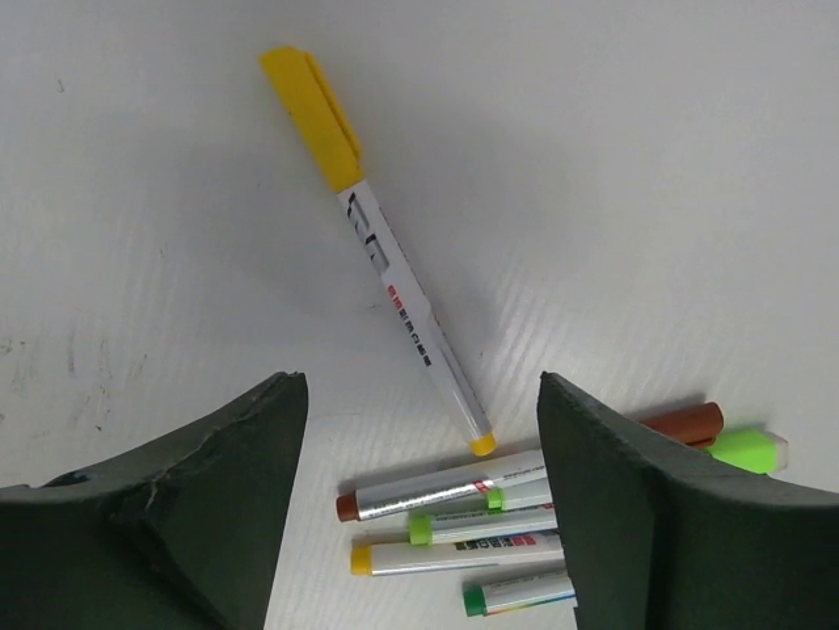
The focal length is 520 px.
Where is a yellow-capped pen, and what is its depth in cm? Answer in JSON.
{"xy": [393, 263], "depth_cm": 16.2}
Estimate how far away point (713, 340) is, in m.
0.18
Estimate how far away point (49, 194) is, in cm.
15.2
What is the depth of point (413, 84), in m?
0.15
